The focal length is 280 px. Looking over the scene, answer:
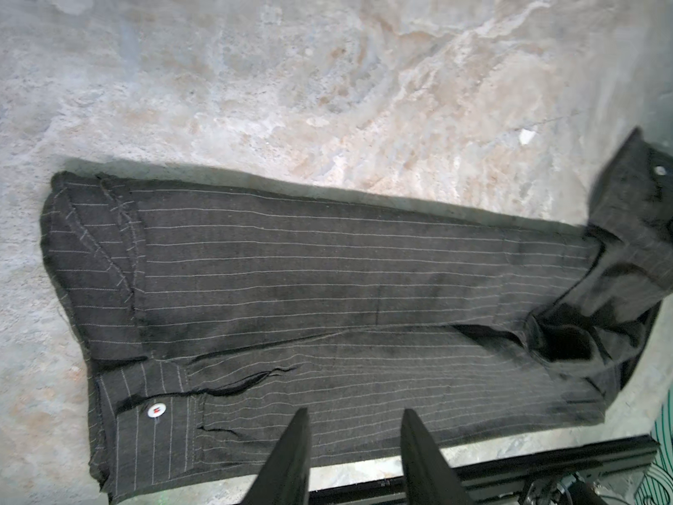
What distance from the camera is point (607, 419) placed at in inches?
18.41

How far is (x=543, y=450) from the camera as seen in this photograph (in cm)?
43.1

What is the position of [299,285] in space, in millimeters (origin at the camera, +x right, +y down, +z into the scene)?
(-31, 26, 243)

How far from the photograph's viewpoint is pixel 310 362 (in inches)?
10.39

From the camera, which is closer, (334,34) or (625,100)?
(334,34)

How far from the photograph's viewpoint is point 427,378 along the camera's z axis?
0.302 meters

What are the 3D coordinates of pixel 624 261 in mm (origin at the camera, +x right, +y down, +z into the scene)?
(369, 11, 335)

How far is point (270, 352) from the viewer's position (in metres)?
0.247

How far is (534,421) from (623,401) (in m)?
0.259

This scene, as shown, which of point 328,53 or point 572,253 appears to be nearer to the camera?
point 328,53

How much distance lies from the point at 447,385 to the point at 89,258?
0.340m

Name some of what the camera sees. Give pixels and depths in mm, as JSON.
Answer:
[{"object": "dark charcoal pinstriped cloth shirt", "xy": [350, 284], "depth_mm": 253}, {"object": "round white button", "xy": [659, 170], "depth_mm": 313}]

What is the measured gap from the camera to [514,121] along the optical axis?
274 millimetres

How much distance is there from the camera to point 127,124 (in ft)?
0.644

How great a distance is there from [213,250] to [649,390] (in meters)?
0.776

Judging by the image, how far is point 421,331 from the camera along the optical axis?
271 millimetres

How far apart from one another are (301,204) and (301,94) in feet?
0.253

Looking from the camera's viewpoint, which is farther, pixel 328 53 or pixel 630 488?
pixel 630 488
